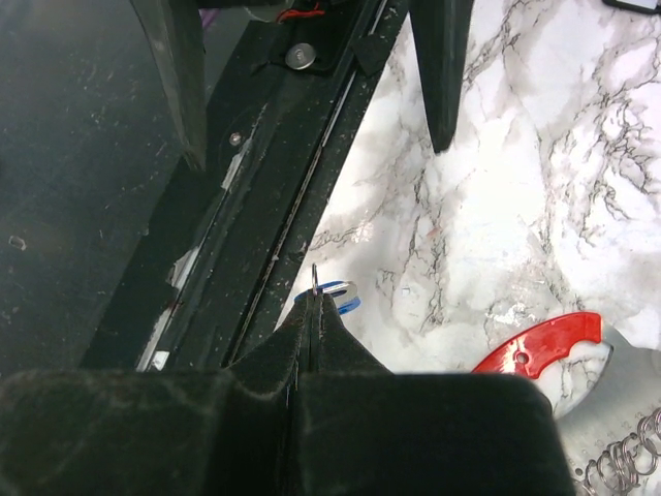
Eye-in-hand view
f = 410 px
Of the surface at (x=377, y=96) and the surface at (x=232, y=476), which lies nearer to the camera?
the surface at (x=232, y=476)
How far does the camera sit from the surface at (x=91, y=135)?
approximately 421 millimetres
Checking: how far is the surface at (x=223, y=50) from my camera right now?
approximately 415 millimetres
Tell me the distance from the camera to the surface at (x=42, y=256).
approximately 389 millimetres
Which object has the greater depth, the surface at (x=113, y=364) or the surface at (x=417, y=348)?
the surface at (x=113, y=364)
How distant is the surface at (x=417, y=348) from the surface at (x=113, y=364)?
approximately 252 millimetres
